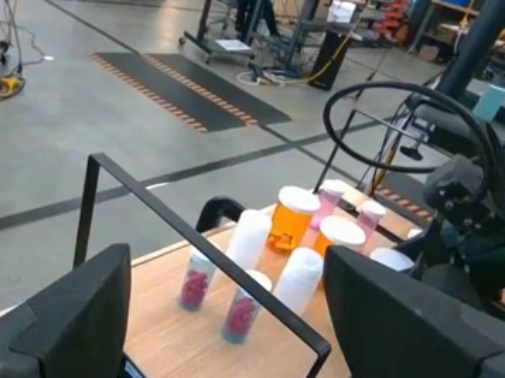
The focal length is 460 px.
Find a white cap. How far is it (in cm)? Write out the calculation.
Location: (294, 196)
Opposite edges: (278, 193), (320, 207)
Apparent size = sqrt((320 - 278)**2 + (207 - 193)**2) = 44 px
Physical size ~ 4.6 cm
Distance = focal length * physical size / apparent size = 460 * 4.6 / 44 = 48.1 cm
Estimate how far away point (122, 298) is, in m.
0.095
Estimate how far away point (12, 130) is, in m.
2.397
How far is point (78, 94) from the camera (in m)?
2.993
